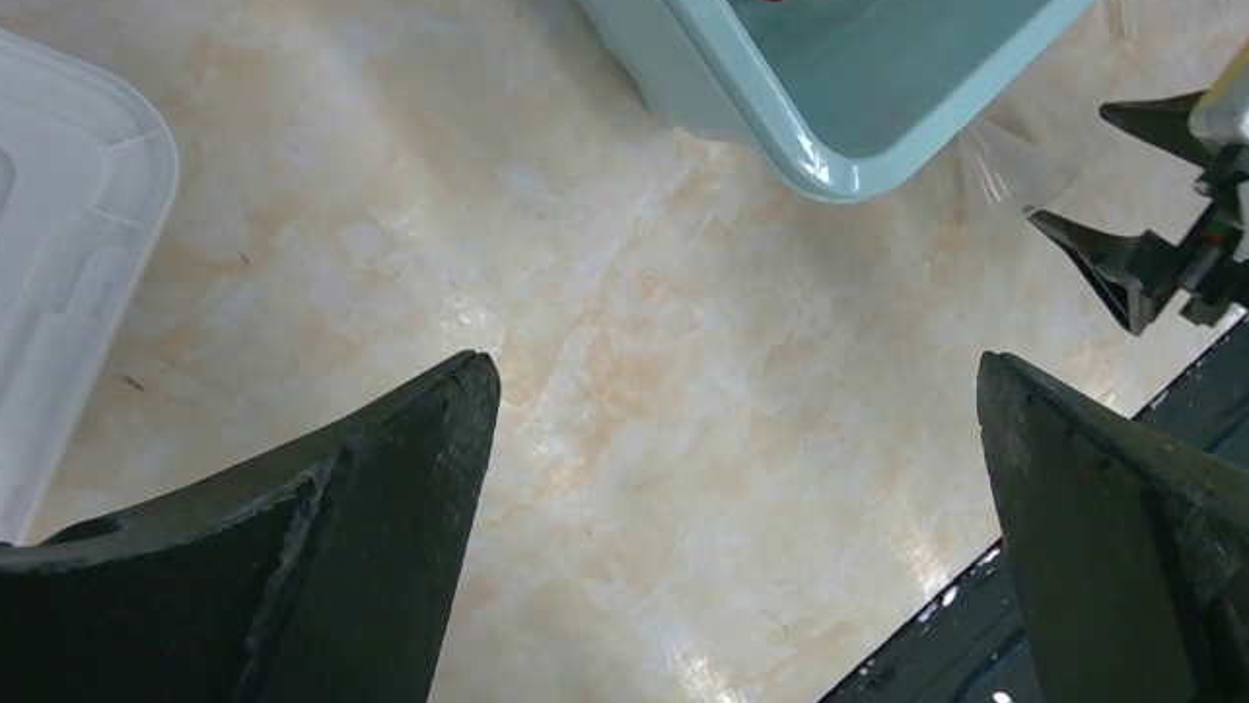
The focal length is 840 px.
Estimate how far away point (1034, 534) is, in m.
0.121
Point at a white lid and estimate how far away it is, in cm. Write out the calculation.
Location: (35, 150)
Edge pixels: (35, 45), (35, 509)
Size in the image = 509 − 45 = 464 px
Physical size ≈ 15.3 cm
Distance from the camera = focal length × physical size ÷ size in the image = 840 × 15.3 ÷ 464 = 27.7 cm
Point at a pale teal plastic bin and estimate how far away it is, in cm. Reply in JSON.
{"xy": [843, 76], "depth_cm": 31.0}
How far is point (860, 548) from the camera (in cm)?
44.1
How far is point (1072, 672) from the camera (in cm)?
10.7
